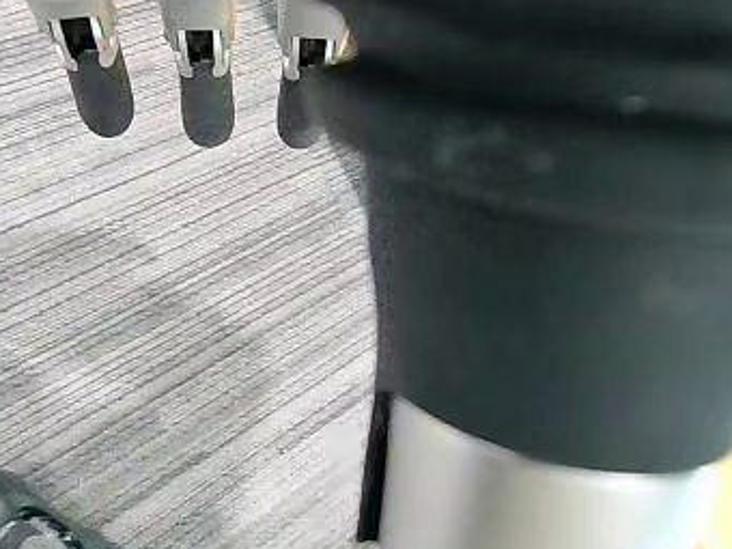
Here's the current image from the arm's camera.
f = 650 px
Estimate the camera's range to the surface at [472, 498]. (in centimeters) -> 7.3cm
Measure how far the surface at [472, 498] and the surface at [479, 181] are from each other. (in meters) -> 0.035m
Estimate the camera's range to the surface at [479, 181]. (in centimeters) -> 6.2cm
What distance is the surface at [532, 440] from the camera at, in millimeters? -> 69mm
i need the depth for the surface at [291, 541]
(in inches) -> 21.6in
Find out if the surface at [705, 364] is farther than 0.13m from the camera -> no
